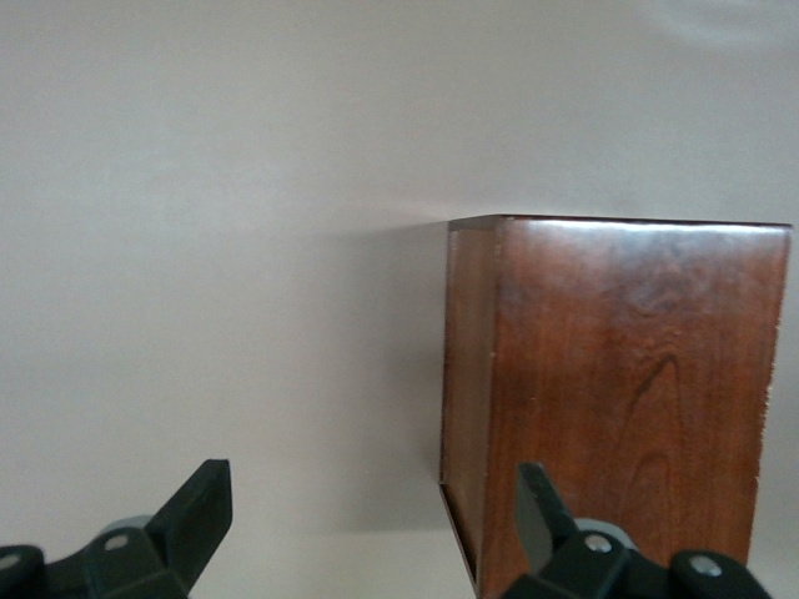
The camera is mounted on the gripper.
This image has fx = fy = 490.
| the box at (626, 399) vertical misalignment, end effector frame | 0.04 m down. |
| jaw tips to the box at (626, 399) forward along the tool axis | 0.25 m. |
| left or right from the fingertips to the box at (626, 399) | Right. |
